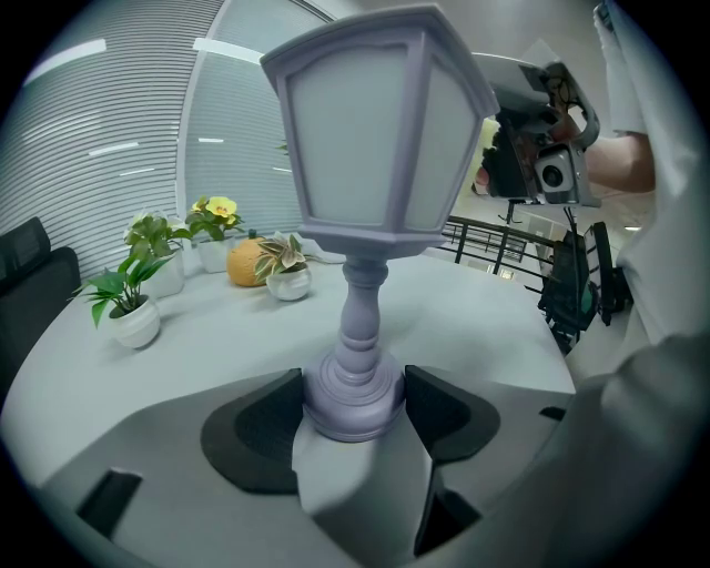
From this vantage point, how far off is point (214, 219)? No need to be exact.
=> About 24 cm.
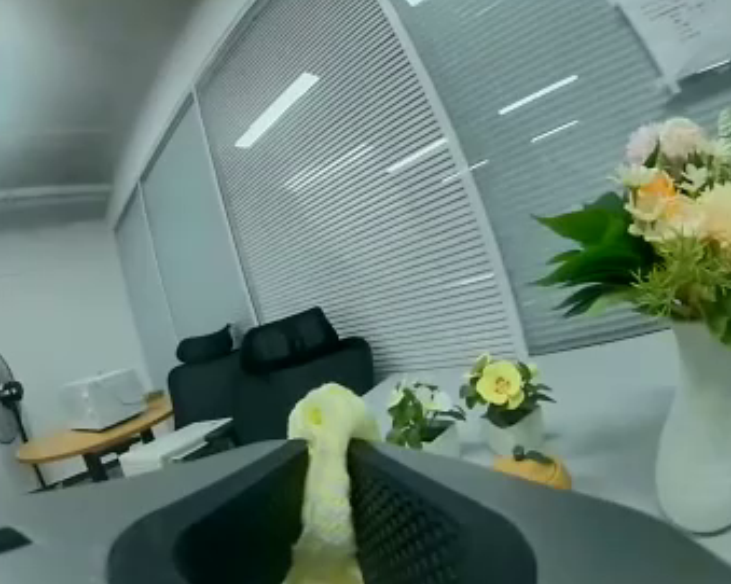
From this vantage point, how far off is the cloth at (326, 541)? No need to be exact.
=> About 10 cm.
